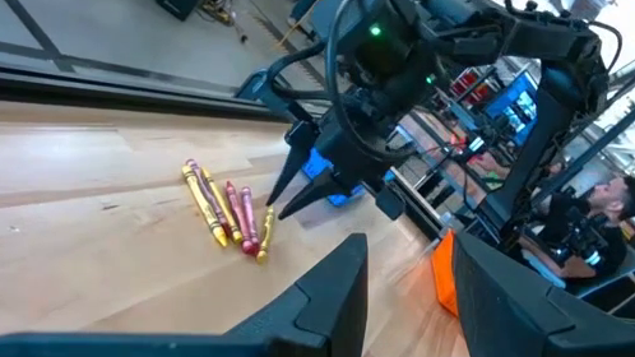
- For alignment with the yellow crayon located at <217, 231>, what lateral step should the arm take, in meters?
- Left by 0.148 meters.
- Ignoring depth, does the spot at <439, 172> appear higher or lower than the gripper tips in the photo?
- Higher.
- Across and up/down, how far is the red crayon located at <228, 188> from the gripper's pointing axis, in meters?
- Left by 0.159 meters, down by 0.088 meters.
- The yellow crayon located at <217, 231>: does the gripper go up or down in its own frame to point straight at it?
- Down.
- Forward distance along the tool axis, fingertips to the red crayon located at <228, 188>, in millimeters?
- Around 286 millimeters.
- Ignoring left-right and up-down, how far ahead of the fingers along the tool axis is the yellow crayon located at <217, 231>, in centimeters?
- Around 21.9 centimeters.
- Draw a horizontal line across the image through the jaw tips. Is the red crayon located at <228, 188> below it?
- No.
